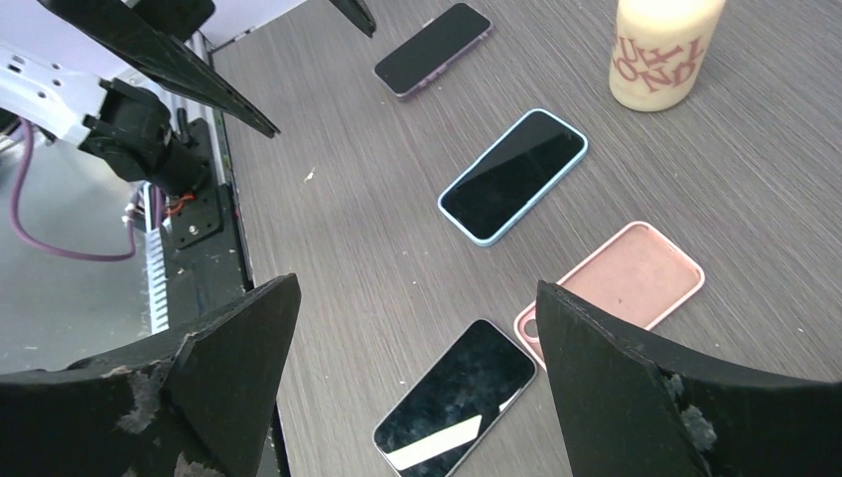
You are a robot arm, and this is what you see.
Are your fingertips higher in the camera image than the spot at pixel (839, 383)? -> yes
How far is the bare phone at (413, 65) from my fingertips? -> 17.5 in
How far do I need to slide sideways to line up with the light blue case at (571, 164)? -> right: 5.7 in
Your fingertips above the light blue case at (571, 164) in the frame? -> no
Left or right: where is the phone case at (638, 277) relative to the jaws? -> right
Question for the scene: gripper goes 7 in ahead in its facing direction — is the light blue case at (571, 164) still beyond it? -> yes
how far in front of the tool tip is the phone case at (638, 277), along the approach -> 5.0 in
